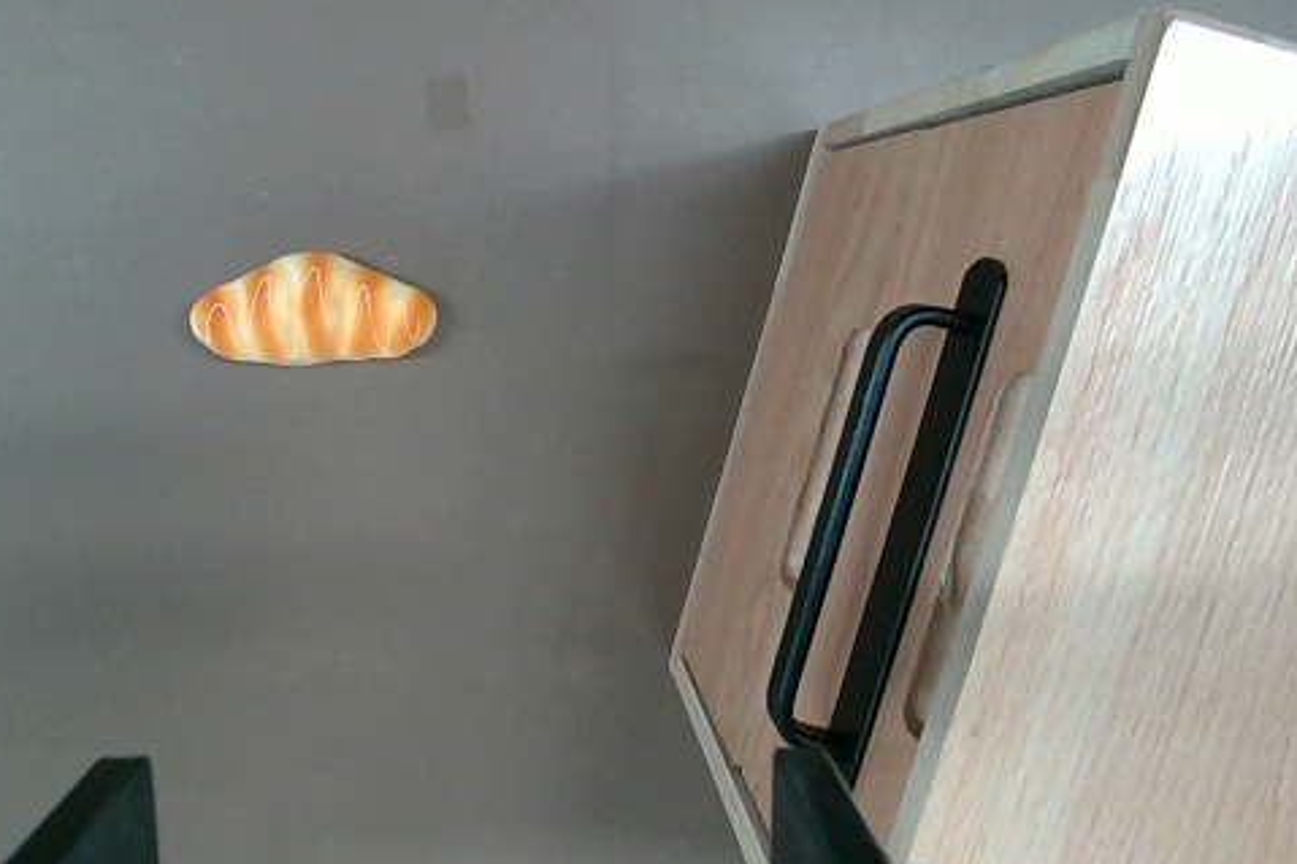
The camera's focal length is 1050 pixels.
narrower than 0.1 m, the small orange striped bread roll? Yep.
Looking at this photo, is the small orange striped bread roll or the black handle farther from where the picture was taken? The small orange striped bread roll.
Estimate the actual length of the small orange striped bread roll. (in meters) 0.134 m.
